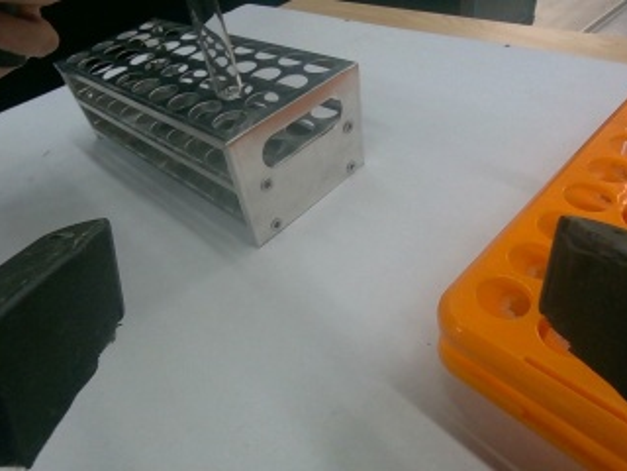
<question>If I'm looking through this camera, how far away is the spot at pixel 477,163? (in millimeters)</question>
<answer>285</answer>
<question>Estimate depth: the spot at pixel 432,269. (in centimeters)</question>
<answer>23</answer>
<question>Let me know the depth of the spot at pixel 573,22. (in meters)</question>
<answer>1.95</answer>
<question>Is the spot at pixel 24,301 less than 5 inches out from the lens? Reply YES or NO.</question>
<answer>YES</answer>
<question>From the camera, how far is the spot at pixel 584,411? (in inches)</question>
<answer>5</answer>
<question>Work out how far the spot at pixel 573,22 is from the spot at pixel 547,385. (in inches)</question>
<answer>93</answer>
